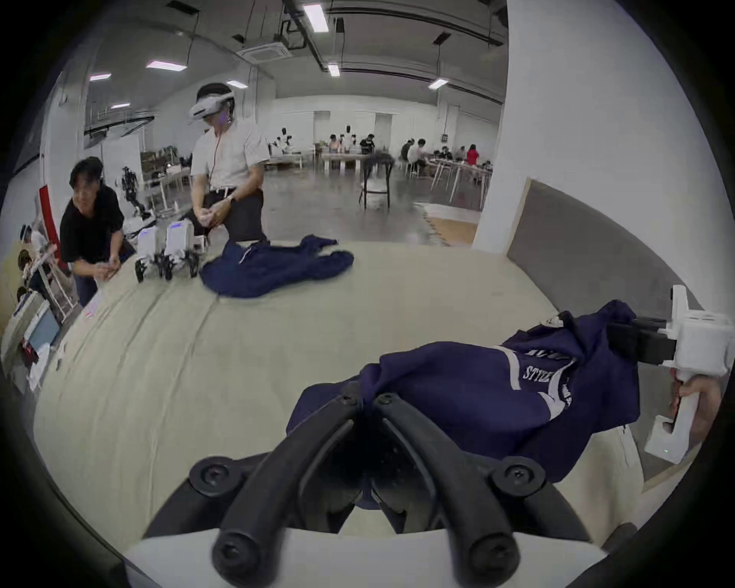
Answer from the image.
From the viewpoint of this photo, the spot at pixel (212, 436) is 25.0 cm away.
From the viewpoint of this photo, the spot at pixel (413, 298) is 57.9 cm away.
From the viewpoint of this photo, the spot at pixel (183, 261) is 57.3 cm away.
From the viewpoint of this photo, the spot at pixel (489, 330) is 50.0 cm away.
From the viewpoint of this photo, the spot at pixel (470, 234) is 232.3 cm away.
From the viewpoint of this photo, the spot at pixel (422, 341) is 46.4 cm away.
